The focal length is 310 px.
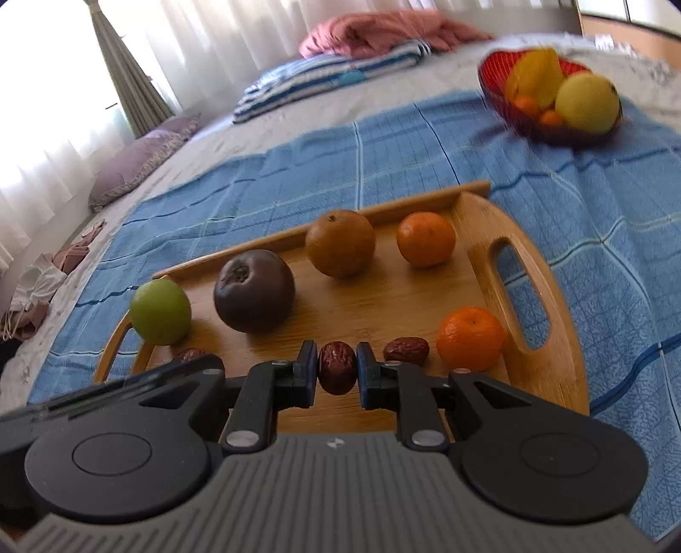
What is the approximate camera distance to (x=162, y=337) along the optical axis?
0.243 m

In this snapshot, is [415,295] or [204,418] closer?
[204,418]

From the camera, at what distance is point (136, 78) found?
3.839 feet

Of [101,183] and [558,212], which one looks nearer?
[558,212]

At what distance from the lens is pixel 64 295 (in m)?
0.539

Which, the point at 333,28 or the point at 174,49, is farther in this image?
the point at 174,49

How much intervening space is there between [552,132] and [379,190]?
0.223 m

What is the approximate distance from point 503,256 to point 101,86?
193.1 centimetres

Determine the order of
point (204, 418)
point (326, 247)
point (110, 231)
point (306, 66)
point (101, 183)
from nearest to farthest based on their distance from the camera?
point (204, 418)
point (326, 247)
point (110, 231)
point (306, 66)
point (101, 183)

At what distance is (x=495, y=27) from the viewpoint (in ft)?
3.396

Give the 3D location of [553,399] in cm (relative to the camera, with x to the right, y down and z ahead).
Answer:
(10.2, 6.1, 11.5)

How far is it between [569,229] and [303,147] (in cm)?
42.3

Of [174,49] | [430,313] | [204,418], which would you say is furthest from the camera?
[174,49]

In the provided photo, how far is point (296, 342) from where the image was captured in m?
0.220

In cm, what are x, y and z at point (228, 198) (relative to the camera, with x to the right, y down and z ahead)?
(-16.4, -11.1, 45.7)

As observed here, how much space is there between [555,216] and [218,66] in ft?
5.471

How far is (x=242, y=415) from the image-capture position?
0.065 m

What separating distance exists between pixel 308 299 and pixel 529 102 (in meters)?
0.344

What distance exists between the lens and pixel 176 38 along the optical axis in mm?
1144

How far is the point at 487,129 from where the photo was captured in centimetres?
35.4

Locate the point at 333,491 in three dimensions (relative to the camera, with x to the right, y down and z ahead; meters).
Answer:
(-0.001, 0.036, 0.043)

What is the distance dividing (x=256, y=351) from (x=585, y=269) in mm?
247

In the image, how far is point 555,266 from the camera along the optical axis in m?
0.186
